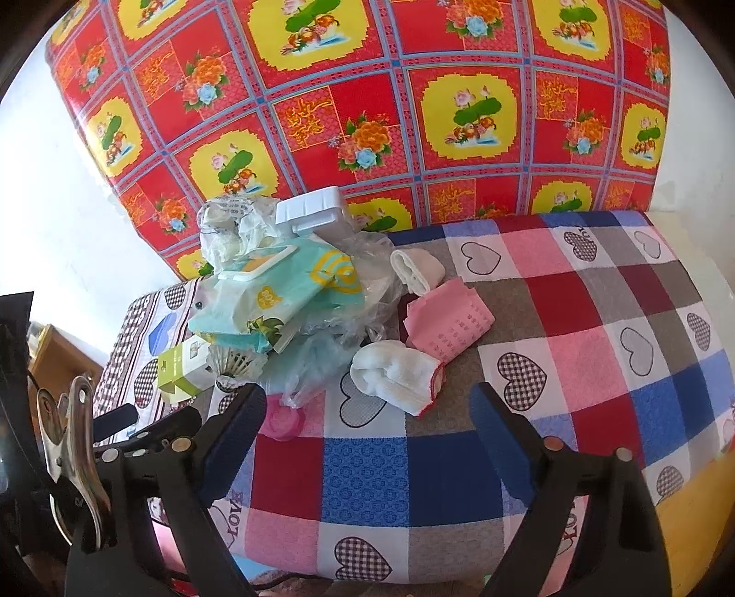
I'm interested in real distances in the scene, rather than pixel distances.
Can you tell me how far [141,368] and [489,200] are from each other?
23.09 inches

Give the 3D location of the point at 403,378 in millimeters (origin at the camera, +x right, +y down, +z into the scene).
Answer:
(28, 56, 221)

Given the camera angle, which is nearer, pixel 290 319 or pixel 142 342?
pixel 290 319

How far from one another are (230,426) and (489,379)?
21.4 cm

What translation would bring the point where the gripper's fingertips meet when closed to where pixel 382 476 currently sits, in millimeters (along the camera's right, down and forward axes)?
(11, 100, 72)

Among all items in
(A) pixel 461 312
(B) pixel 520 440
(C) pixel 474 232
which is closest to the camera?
(B) pixel 520 440

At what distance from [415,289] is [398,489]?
0.17 metres

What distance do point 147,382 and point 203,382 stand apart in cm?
15.4

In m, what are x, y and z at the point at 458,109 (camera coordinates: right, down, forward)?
(0.099, -0.218, 0.243)

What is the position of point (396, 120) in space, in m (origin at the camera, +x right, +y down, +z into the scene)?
(0.031, -0.206, 0.259)

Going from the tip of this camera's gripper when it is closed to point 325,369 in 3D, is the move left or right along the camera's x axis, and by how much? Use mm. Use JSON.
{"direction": "left", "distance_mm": 40}

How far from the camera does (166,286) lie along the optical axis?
45.9 cm

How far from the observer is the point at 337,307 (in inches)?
9.56

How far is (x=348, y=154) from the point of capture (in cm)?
29.3

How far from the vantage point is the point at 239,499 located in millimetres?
206

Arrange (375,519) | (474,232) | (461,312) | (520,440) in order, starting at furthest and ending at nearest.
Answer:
(474,232) → (461,312) → (375,519) → (520,440)

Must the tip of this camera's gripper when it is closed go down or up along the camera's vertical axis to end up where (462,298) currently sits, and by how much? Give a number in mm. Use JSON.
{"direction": "up", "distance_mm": 45}

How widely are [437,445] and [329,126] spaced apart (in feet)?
1.09

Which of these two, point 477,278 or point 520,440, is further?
point 477,278

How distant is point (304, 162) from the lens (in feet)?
0.97

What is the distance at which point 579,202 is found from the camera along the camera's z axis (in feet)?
1.04

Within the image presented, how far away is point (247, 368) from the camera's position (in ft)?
0.85

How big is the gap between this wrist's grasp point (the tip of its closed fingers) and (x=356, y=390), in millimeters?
133

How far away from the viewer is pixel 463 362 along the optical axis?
0.25m

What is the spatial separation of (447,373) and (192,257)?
1.386 feet

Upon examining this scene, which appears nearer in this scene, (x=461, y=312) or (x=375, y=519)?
(x=375, y=519)

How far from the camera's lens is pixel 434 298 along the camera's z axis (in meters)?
0.24
